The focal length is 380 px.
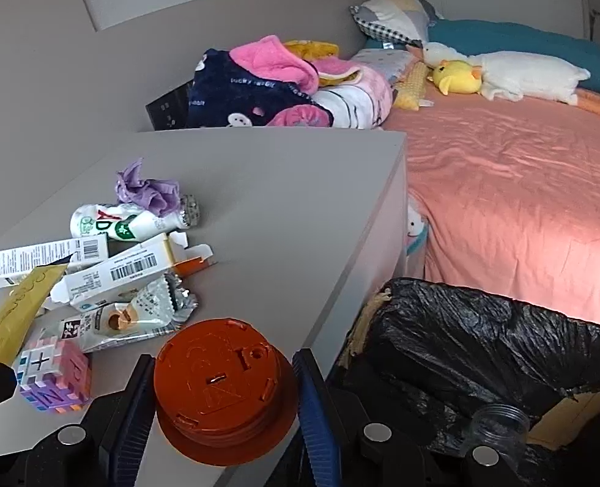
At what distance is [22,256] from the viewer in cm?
27.6

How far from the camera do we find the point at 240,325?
10.6 cm

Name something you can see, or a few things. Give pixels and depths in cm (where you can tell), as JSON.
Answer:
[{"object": "black-lined trash bin", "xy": [531, 347], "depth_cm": 32.4}, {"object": "clear cup", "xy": [498, 424]}, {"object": "pastel puzzle cube", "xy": [54, 372], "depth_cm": 19.0}, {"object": "orange lid", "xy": [222, 390], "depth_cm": 9.4}, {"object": "pink sheet", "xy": [562, 201]}, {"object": "grey table", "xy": [287, 201], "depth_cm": 36.8}]

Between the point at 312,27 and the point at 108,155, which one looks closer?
the point at 108,155

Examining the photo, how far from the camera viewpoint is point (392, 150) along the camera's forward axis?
42.2cm

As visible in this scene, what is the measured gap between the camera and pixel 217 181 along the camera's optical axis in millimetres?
426

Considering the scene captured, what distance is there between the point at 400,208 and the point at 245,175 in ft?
0.649

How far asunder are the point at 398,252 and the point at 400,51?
142.3 centimetres

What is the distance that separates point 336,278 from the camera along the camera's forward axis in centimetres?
27.9

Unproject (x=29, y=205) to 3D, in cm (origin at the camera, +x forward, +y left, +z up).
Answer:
(48.3, 42.2, 7.0)

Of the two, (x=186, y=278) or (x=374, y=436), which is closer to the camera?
(x=374, y=436)

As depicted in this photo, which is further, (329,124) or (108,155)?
(329,124)

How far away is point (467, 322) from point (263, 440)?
31.3cm

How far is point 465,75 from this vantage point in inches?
50.18

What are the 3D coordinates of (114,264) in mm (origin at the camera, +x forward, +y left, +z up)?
(262, 141, -15)

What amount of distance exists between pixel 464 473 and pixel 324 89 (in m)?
0.893

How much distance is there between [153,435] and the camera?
0.194m

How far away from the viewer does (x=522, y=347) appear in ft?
1.083
